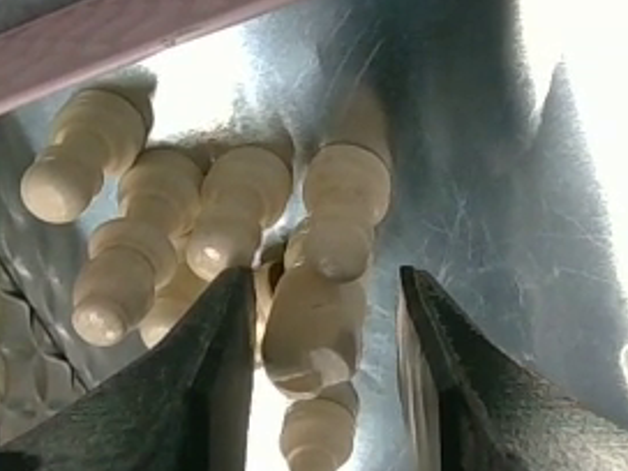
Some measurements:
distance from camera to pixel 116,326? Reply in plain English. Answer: From the lens, pixel 116,326 is about 141 millimeters away.
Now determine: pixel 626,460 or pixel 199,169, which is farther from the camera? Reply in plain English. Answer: Out of pixel 626,460 and pixel 199,169, the one further from the camera is pixel 199,169.
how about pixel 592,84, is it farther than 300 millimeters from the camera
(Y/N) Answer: N
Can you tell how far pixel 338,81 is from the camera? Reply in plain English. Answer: Looking through the camera, pixel 338,81 is about 159 millimeters away.
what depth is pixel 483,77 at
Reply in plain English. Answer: The z-distance from the camera to pixel 483,77 is 155 millimeters.
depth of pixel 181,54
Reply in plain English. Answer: From the viewpoint of this photo, pixel 181,54 is 161 millimeters away.
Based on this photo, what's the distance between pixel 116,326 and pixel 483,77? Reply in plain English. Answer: Pixel 116,326 and pixel 483,77 are 74 millimeters apart.
